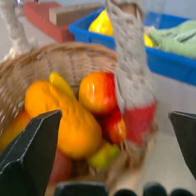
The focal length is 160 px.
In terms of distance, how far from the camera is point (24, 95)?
23.2cm

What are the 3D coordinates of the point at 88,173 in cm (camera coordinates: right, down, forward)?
(-1.0, 8.5, 18.1)

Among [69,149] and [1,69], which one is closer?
[69,149]

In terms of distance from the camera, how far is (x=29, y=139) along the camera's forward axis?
0.064 metres

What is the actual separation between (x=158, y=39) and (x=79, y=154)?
0.352 m

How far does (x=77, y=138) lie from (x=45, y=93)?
6.4 cm

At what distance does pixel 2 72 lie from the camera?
0.669 feet

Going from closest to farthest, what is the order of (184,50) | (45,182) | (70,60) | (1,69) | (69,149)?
(45,182) → (69,149) → (1,69) → (70,60) → (184,50)

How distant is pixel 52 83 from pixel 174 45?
275mm

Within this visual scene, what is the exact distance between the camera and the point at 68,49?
244 mm

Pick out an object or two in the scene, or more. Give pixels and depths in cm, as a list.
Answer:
- banana [58, 80]: 22.6 cm

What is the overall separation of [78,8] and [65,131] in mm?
428

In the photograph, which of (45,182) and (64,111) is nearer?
(45,182)

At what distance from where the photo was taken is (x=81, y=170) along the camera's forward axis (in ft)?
0.618

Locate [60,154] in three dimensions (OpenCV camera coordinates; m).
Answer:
(-0.039, 0.059, 0.171)

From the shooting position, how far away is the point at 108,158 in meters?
0.176

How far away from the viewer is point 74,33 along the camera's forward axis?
1.306 ft

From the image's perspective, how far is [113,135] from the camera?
19.5 centimetres
